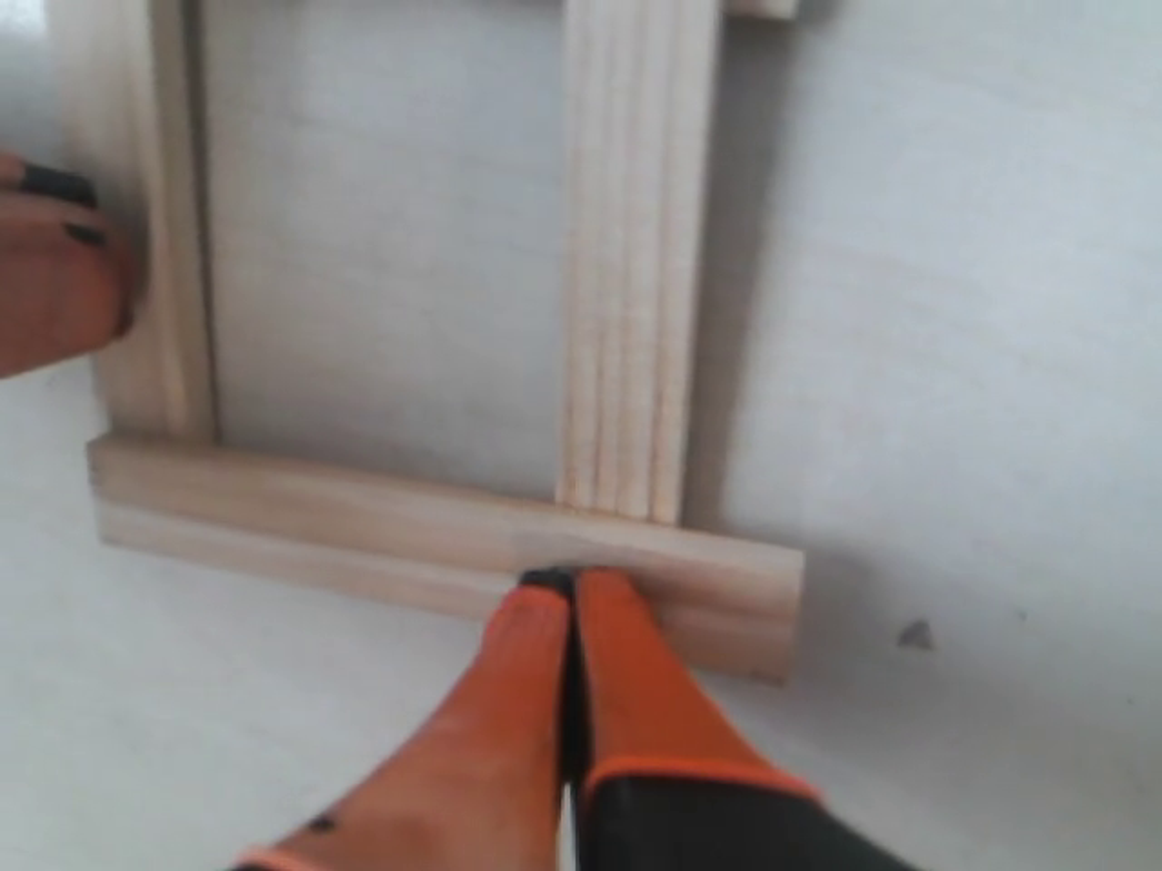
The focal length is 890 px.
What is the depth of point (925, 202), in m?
0.11
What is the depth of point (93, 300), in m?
0.12
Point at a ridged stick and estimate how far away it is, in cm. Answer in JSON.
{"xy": [636, 254], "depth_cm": 10.9}
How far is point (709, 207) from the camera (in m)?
0.12
